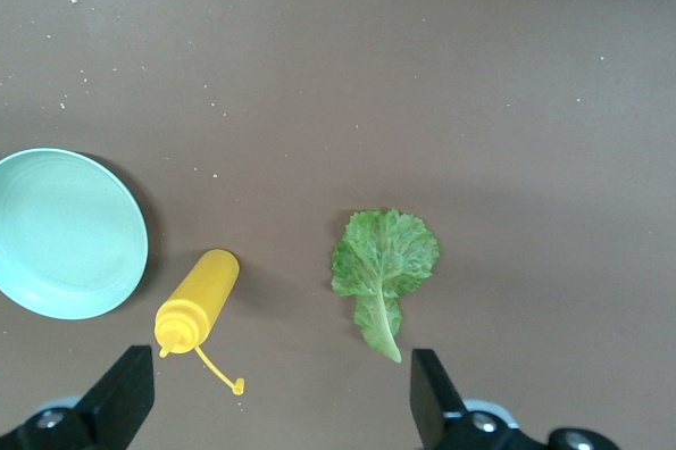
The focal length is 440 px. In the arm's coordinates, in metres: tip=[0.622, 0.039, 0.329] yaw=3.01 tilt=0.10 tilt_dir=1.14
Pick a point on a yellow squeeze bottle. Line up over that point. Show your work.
Yellow squeeze bottle: pixel (188, 316)
Spot straight below the gripper: (310, 191)
Error right in the image ~ -0.096 m
Error up in the image ~ -0.072 m
Image right, in the arm's axes = (cos(yaw), sin(yaw)) = (cos(3.01), sin(3.01)) = (-0.991, 0.131)
Image up, in the arm's axes = (-sin(yaw), cos(yaw)) = (-0.131, -0.991)
Move = error right * image right + error up * image up = -0.096 * (-0.991, 0.131) + (-0.072) * (-0.131, -0.991) = (0.105, 0.059) m
New position = tip + move = (0.622, 0.039) + (0.105, 0.059) = (0.727, 0.098) m
Distance to move = sqrt(0.105**2 + 0.059**2) = 0.120 m
Lined up to begin with (within 0.02 m)? 0.120 >= 0.02, so no
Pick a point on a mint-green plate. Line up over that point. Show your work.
Mint-green plate: pixel (58, 235)
Spot straight below the gripper: (310, 191)
Error right in the image ~ -0.291 m
Error up in the image ~ -0.049 m
Image right, in the arm's axes = (cos(yaw), sin(yaw)) = (cos(3.01), sin(3.01)) = (-0.991, 0.131)
Image up, in the arm's axes = (-sin(yaw), cos(yaw)) = (-0.131, -0.991)
Move = error right * image right + error up * image up = -0.291 * (-0.991, 0.131) + (-0.049) * (-0.131, -0.991) = (0.295, 0.010) m
New position = tip + move = (0.622, 0.039) + (0.295, 0.010) = (0.917, 0.049) m
Distance to move = sqrt(0.295**2 + 0.010**2) = 0.295 m
Lined up to begin with (within 0.02 m)? 0.295 >= 0.02, so no
